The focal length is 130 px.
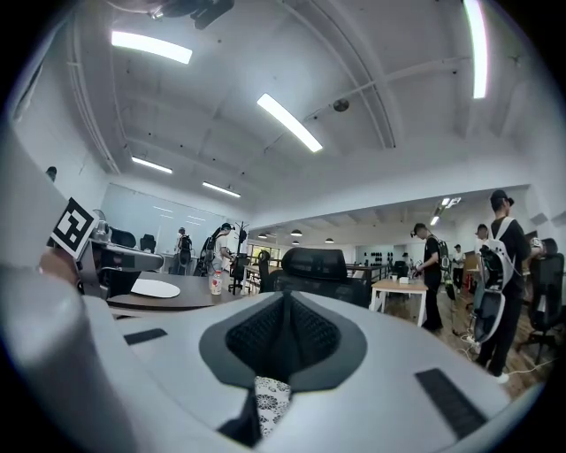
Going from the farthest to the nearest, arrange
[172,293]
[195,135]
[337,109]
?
[195,135] → [337,109] → [172,293]

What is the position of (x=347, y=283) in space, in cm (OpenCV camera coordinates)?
(27.8, 25.8, 53.8)

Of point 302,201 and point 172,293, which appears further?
point 302,201

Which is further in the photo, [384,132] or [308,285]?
[384,132]

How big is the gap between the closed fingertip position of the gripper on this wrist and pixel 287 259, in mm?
624

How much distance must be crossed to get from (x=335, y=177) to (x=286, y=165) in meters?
1.308

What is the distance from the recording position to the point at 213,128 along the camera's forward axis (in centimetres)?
226.4

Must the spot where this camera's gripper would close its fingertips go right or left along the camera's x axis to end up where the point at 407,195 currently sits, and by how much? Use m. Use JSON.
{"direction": "right", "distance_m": 2.009}

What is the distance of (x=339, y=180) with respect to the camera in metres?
2.615

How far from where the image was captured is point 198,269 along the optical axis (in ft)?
6.503

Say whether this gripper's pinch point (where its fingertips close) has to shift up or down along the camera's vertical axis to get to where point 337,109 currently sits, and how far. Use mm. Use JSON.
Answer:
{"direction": "up", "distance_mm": 1395}

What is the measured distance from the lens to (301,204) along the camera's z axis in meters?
3.296

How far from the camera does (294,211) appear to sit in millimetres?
3428

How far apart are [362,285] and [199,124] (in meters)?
3.610

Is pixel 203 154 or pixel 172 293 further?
pixel 203 154

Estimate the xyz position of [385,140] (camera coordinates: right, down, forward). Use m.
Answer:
(1.802, -1.545, 1.814)

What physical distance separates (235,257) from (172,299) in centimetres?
201.9

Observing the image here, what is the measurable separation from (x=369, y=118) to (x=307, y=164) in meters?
1.750

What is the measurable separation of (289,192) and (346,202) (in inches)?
64.30

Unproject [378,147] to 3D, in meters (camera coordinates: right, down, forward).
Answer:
(1.825, -1.545, 2.075)

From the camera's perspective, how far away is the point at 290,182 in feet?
11.907

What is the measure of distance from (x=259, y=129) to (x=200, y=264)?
109.10 inches

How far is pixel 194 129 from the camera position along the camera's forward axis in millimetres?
2228

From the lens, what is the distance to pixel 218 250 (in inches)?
82.14

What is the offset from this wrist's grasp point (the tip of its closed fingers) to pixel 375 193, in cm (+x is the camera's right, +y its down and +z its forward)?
(163.5, -64.2, 199.0)

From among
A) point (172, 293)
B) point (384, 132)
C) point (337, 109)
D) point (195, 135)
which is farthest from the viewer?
point (195, 135)

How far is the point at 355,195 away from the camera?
92.75 inches
